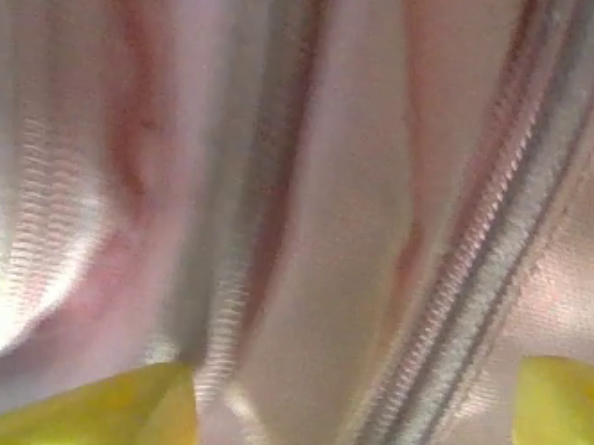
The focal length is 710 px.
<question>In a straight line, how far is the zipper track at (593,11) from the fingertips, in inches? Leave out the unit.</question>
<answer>2.6</answer>
